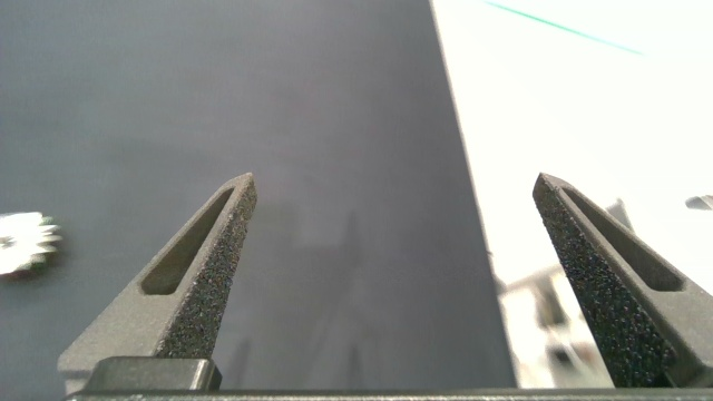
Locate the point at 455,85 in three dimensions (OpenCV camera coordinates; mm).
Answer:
(147, -183, 569)

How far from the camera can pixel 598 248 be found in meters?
0.089

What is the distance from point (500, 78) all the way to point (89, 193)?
600 millimetres

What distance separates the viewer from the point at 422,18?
2.070 ft

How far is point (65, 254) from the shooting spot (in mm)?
310

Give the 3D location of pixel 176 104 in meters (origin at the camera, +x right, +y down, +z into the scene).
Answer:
(-0.211, -0.111, 0.410)

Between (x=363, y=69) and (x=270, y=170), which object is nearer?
(x=270, y=170)

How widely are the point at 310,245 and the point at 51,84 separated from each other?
0.321 m

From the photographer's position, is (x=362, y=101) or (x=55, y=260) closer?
(x=55, y=260)

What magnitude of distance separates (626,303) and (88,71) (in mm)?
508

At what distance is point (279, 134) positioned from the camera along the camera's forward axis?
43.1 centimetres

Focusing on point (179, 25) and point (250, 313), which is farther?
point (179, 25)

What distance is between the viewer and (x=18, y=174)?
1.076 ft

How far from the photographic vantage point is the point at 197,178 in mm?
376

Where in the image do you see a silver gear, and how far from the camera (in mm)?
(22, 244), 280 mm

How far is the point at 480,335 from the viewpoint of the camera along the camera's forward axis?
0.388m

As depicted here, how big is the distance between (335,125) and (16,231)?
322 mm

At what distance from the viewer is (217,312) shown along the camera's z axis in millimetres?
93
